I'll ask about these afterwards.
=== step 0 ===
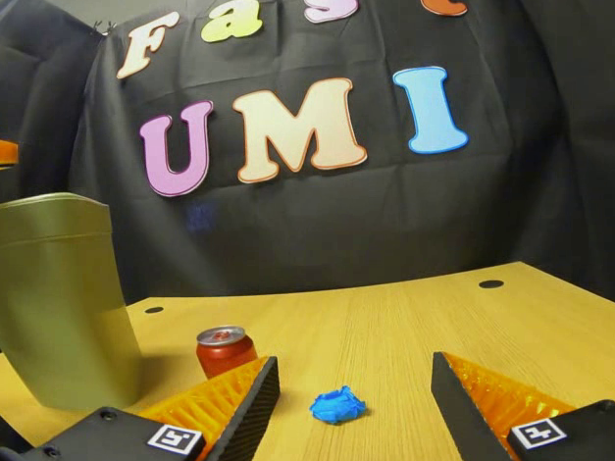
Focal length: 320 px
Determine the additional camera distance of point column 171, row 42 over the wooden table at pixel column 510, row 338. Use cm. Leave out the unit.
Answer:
59.9
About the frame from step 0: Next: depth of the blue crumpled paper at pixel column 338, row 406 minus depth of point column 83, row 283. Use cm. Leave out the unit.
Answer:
-3.8
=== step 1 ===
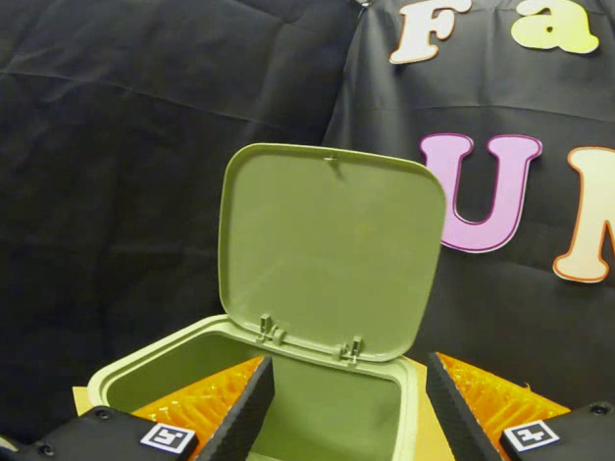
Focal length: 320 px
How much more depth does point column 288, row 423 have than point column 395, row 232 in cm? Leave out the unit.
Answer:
7.6
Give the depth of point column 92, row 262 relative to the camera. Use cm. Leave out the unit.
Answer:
71.1
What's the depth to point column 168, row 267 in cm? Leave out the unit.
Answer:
85.7
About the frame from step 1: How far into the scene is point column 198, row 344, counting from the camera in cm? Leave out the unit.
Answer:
25.5
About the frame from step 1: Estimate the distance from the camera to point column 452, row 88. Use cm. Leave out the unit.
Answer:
68.5
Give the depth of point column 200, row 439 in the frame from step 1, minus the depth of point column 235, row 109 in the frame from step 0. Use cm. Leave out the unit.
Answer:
-76.8
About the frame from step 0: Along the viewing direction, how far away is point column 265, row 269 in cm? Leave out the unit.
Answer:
83.7
